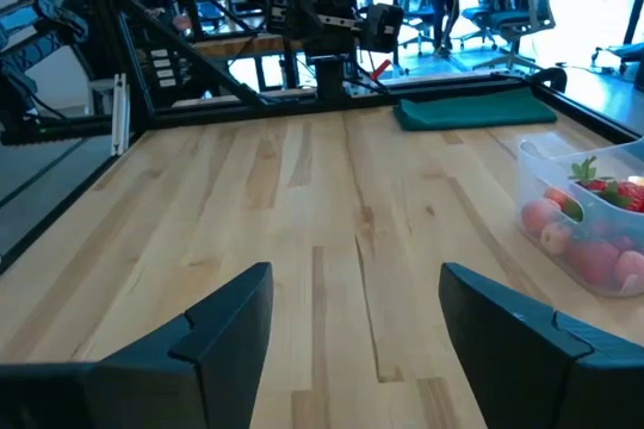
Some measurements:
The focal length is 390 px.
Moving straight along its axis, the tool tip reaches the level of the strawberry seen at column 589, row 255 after 18 centimetres.
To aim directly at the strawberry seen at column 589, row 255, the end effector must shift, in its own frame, down.
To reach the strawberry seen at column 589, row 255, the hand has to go right.
